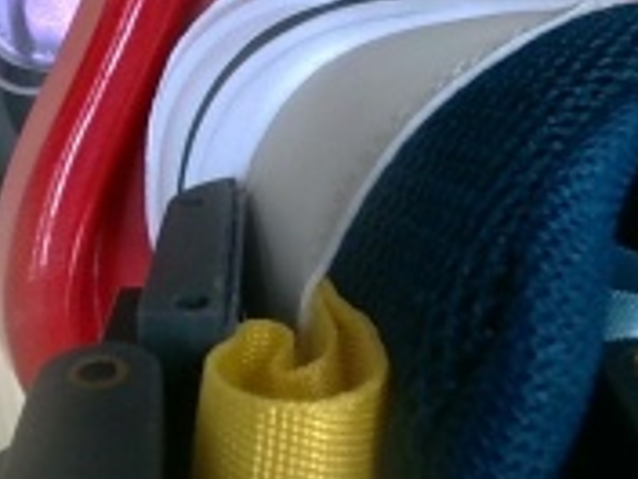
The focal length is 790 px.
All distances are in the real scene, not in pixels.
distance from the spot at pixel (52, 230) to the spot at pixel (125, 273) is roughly 19 mm
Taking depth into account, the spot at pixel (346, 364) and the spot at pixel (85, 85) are 94 mm apart.
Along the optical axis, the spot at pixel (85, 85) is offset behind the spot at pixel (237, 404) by 77 mm.
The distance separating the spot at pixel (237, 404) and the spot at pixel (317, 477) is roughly 9 mm.
